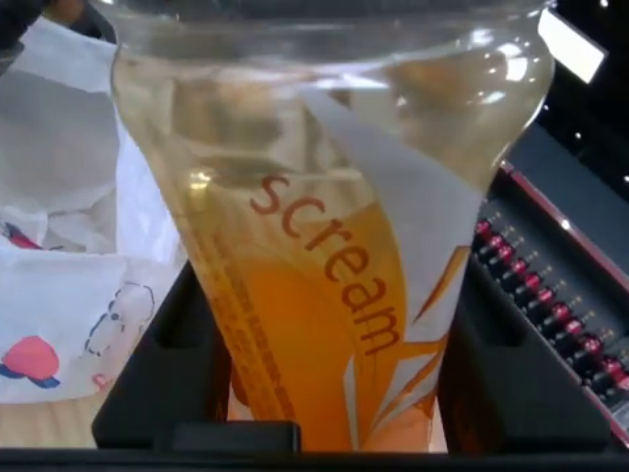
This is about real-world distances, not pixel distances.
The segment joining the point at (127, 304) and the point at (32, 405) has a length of 7.3 cm.
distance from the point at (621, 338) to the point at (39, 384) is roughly 216.2 cm
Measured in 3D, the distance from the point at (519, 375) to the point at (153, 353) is 6.3 cm.
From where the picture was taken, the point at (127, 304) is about 26.4 cm away.
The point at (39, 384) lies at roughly 21.1 cm from the camera.
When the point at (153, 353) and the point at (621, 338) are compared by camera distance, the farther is the point at (621, 338).
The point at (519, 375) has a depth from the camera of 7.4 cm.
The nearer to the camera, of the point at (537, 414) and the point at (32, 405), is the point at (537, 414).
